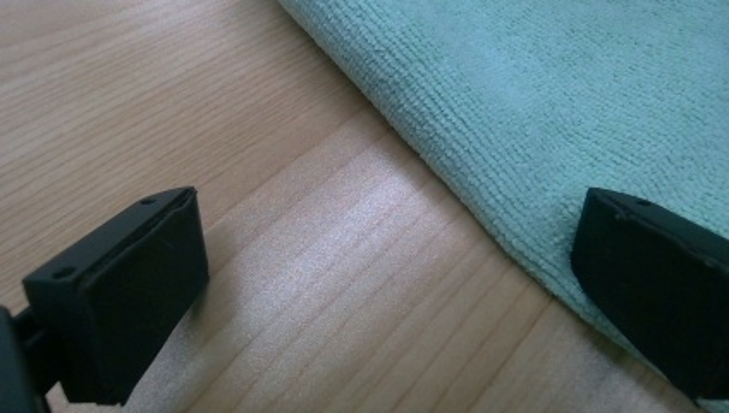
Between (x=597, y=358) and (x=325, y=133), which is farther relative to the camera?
(x=325, y=133)

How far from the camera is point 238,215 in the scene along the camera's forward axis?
0.335 feet

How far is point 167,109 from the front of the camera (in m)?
0.115

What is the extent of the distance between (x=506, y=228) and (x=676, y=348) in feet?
0.122

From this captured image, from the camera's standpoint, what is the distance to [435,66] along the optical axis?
96 mm

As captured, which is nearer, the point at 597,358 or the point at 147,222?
the point at 147,222

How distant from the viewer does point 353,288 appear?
95 mm

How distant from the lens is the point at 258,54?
0.125 meters

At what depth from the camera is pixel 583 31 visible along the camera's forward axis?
0.375ft

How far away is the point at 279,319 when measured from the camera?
3.61 inches

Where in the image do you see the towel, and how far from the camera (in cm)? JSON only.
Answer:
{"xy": [552, 104], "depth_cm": 10.1}

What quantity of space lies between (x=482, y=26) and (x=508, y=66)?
0.71 inches

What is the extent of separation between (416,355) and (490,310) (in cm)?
2.2

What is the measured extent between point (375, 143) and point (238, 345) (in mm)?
66

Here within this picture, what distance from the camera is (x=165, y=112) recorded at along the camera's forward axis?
11.4 centimetres

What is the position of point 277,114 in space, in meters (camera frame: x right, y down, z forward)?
(-0.027, -0.028, 0.115)

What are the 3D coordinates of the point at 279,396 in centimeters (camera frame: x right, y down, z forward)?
(-2.0, 4.3, 8.5)
